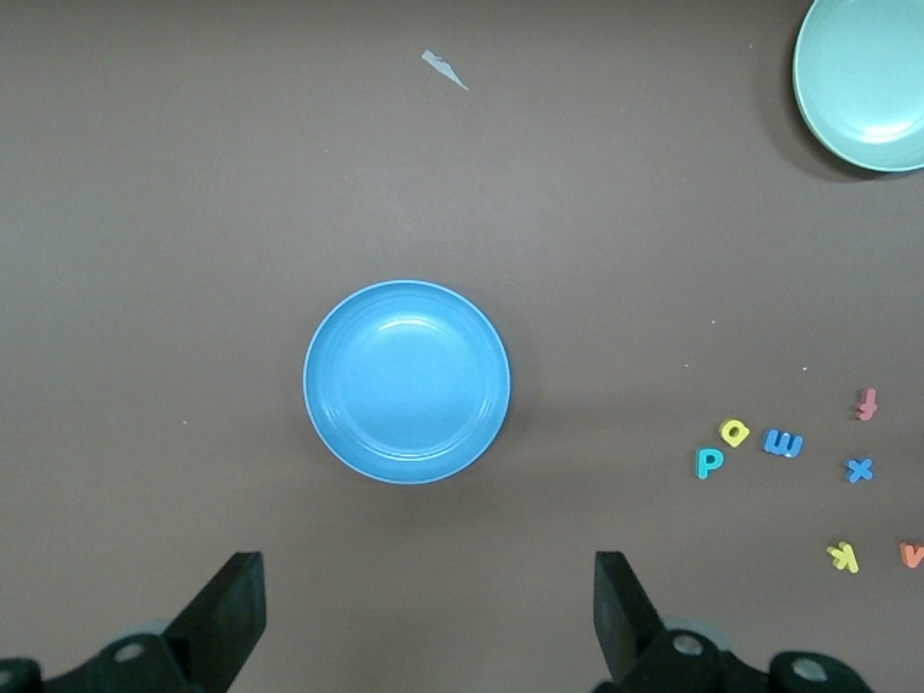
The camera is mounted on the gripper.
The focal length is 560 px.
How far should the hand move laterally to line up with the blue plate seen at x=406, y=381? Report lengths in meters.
Left by 0.050m
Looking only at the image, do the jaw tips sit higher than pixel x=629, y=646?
Yes
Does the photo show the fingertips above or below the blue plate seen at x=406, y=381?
Below
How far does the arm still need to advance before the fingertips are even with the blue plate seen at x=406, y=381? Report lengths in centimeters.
39.0cm
